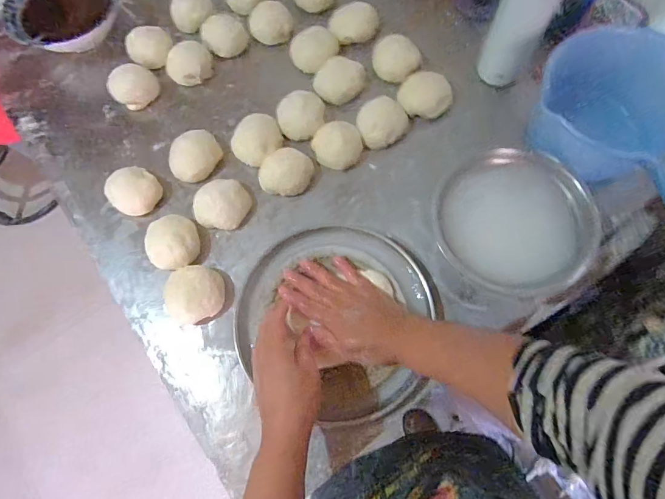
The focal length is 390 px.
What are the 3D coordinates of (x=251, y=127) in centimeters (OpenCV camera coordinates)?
(-11.2, -16.8, 53.4)

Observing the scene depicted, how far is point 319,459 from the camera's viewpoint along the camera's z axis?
1.465ft

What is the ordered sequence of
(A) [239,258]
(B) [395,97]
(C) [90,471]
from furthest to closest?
(C) [90,471], (B) [395,97], (A) [239,258]

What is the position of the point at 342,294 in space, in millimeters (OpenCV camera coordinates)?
(11, 53, 457)

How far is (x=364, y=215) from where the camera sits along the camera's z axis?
54.1 cm

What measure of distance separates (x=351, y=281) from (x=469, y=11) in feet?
1.593

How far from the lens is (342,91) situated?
581 mm

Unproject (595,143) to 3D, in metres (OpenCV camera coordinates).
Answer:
(0.367, -0.149, 0.534)

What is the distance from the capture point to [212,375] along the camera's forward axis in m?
0.479

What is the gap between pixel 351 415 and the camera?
45.3cm

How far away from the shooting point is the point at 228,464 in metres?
0.450

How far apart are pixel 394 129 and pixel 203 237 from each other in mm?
308

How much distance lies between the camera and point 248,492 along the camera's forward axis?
333mm

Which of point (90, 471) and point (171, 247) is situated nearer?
point (171, 247)

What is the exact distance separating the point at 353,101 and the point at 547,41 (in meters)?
0.322

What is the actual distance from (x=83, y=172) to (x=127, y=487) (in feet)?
3.744

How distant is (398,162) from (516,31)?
21.8cm

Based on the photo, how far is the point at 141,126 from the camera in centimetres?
60.4

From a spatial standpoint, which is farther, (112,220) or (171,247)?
(112,220)

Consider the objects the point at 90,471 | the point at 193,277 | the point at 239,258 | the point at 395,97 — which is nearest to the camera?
the point at 193,277

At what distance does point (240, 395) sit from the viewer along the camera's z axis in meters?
0.467

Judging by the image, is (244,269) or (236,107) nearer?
(244,269)

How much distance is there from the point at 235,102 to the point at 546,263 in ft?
1.625
